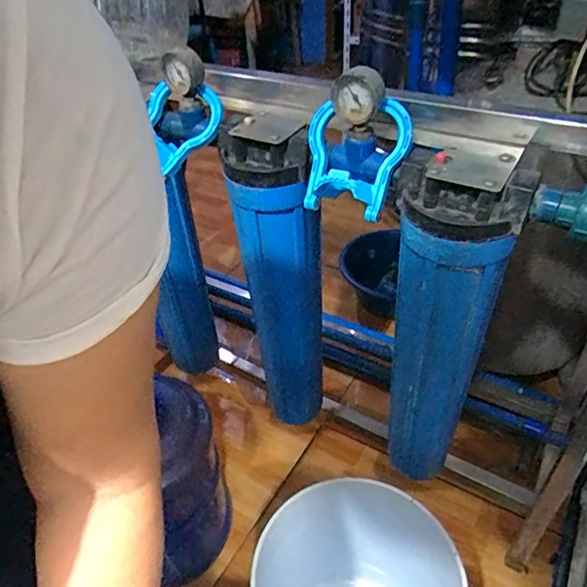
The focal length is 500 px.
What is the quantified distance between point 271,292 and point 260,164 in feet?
0.637

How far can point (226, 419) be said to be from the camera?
1.254 meters

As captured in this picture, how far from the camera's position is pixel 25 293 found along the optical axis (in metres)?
0.193

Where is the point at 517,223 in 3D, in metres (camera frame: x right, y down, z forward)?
(0.215, -0.067, 0.476)

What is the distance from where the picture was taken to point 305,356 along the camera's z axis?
80.2cm

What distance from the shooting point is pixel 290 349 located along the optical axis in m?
0.799

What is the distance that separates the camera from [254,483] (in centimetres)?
112.2

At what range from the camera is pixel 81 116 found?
0.172 m

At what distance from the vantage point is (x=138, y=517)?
0.979 ft

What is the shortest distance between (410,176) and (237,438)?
0.880 m

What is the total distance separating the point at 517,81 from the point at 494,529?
2.837 ft

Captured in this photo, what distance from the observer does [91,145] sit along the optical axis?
178mm

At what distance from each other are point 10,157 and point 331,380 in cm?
126.2

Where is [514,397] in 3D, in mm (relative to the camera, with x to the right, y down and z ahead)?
(475, 223, 1066)

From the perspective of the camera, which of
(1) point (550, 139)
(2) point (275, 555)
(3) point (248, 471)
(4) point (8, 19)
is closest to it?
(4) point (8, 19)

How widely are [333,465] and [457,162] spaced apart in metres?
0.837

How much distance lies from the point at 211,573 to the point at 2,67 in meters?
1.022

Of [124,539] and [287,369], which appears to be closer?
[124,539]

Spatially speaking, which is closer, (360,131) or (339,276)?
(360,131)

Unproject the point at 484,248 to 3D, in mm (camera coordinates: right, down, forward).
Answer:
(191, -45, 496)

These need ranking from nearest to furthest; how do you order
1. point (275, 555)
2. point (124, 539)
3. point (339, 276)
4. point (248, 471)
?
point (124, 539) → point (275, 555) → point (248, 471) → point (339, 276)

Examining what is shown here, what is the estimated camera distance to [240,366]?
3.805ft
